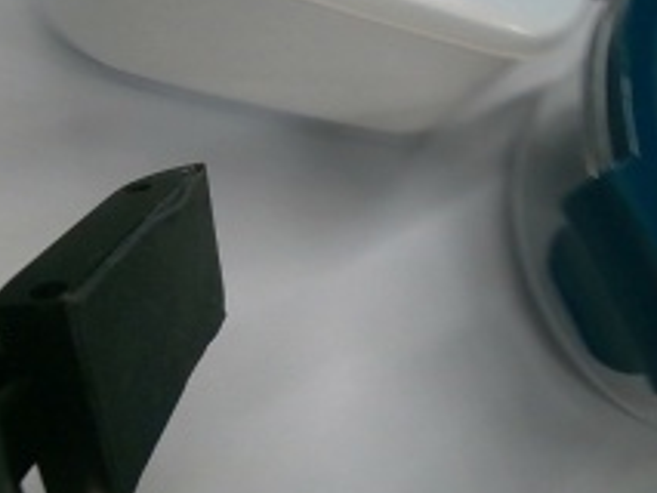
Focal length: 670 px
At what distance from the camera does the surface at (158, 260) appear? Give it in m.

around 0.090 m

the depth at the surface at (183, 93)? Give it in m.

around 0.176 m

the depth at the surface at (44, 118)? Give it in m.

around 0.162 m

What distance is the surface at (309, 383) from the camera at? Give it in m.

around 0.165 m

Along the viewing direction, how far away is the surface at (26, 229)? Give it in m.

around 0.153 m

